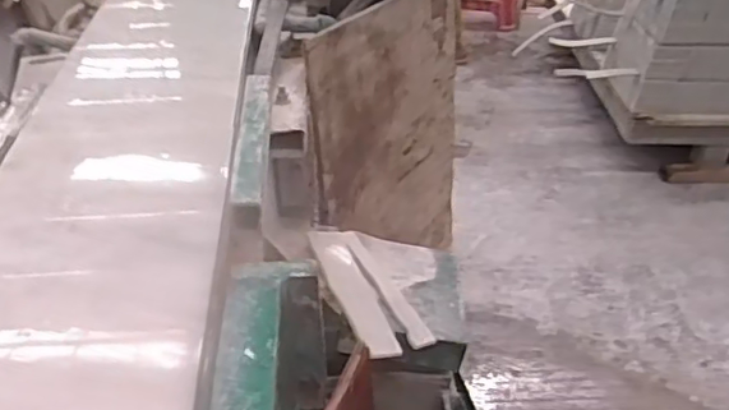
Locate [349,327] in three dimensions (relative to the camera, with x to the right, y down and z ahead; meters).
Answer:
(-0.026, 0.206, 1.229)

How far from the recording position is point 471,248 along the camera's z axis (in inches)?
77.95

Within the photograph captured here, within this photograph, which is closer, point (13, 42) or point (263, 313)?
point (263, 313)

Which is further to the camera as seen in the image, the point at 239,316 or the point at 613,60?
the point at 613,60

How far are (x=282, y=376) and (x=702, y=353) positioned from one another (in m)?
1.154

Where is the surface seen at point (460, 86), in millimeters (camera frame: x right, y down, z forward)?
(370, -459, 2801)

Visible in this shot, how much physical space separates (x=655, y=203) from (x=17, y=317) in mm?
1807

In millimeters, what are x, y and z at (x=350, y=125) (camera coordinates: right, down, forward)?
(-28, -158, 1447)

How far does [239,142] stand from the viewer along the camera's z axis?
1028mm

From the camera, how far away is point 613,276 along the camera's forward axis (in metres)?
1.895

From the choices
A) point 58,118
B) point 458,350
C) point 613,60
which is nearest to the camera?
point 58,118

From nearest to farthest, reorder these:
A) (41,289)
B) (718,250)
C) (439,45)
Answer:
(41,289)
(439,45)
(718,250)

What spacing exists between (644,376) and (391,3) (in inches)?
38.29

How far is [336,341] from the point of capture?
123.6 centimetres

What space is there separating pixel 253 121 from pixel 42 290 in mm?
405

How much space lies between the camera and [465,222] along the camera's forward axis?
2.073 meters

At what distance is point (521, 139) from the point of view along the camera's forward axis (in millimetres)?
2495

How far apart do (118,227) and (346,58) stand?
643 millimetres

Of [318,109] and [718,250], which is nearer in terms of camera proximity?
[318,109]

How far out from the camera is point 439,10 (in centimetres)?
160.9

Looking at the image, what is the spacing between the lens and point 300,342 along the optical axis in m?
0.909

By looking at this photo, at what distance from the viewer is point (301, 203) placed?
1403mm

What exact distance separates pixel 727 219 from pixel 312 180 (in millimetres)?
1311
